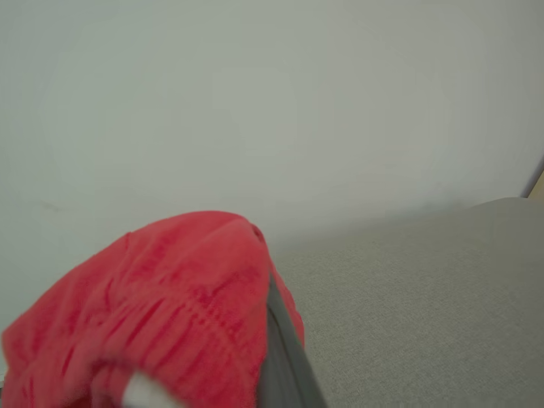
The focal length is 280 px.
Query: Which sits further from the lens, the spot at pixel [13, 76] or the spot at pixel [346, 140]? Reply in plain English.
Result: Probably the spot at pixel [346, 140].
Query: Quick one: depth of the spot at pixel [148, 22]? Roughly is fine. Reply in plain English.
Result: The camera is 321 mm from the spot at pixel [148, 22].
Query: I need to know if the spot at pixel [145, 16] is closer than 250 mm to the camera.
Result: no
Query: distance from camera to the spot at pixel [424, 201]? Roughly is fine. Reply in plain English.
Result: About 646 mm.
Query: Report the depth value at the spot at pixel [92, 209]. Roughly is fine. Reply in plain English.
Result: Roughly 391 mm.
